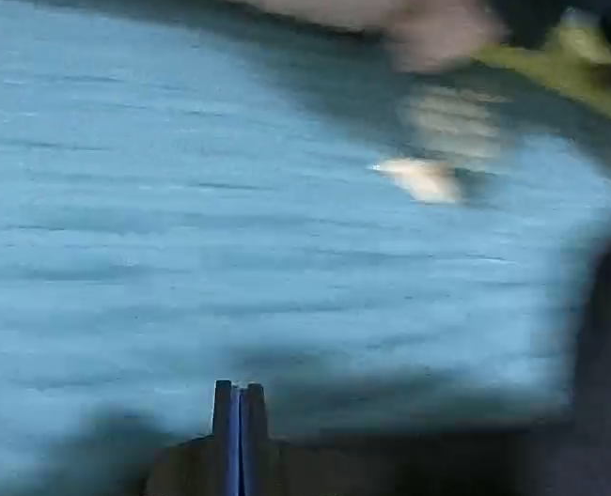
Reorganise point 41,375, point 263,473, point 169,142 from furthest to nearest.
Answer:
point 169,142
point 41,375
point 263,473

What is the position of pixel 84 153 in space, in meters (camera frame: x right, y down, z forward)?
(-0.069, -0.030, 0.171)

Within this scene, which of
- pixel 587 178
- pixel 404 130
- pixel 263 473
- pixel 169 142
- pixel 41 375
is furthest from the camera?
pixel 587 178

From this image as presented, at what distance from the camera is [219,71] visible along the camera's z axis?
225 millimetres

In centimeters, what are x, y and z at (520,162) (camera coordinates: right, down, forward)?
(12.6, -4.9, 31.8)

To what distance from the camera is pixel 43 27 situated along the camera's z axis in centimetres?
19.0

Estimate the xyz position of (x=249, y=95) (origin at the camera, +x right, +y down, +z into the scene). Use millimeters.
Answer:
(-22, -61, 225)

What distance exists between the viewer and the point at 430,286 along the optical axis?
217 mm

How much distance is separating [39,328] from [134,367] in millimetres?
27

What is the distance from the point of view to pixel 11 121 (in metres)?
0.163

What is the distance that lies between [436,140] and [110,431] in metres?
0.212

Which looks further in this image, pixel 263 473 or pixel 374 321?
pixel 374 321

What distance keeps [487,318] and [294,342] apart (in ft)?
0.307

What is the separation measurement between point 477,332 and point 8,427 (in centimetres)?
17.0

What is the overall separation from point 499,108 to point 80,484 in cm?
32.5

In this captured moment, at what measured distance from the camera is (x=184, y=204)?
7.06 inches

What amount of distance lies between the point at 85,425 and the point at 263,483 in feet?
0.218

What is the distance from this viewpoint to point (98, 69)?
0.632 ft

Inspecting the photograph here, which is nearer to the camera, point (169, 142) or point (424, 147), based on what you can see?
point (169, 142)

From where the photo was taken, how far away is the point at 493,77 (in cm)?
37.6

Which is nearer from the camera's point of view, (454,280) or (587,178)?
(454,280)

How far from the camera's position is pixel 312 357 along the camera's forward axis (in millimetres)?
173

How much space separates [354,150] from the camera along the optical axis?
0.239 m
